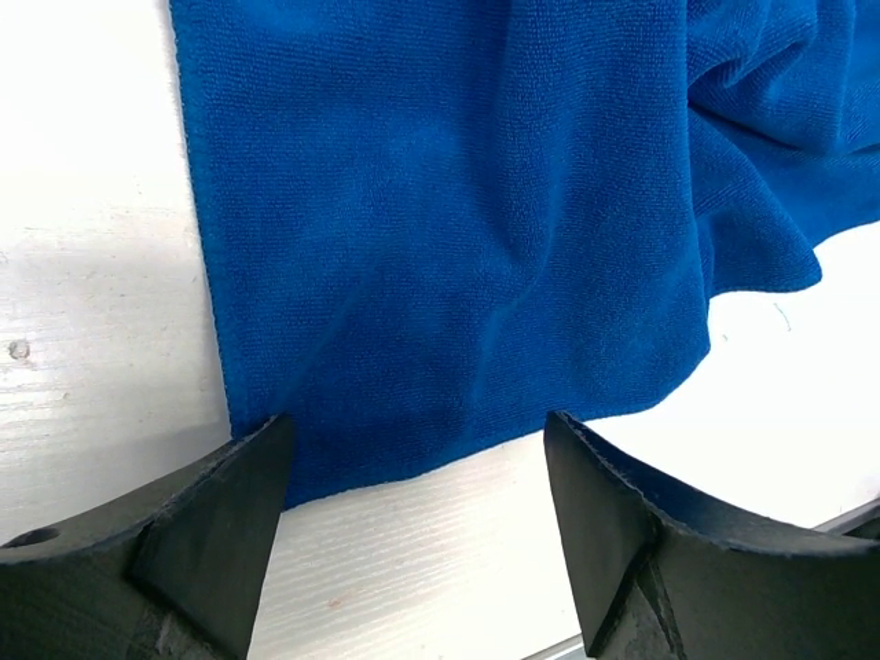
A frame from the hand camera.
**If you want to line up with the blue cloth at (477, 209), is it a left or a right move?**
right

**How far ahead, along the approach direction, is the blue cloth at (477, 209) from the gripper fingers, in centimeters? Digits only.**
5.7

